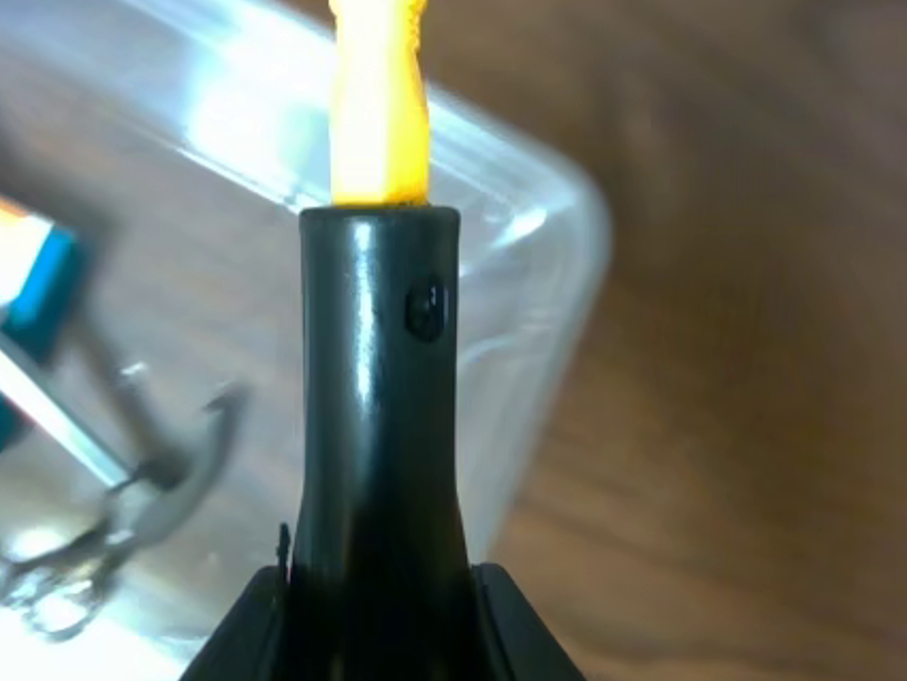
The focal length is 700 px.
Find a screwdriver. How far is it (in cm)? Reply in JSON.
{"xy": [380, 586], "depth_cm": 7.7}
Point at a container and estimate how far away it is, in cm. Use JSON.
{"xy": [118, 103], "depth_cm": 23.4}
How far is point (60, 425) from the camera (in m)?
0.230
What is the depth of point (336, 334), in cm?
7.6
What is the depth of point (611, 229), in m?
0.248
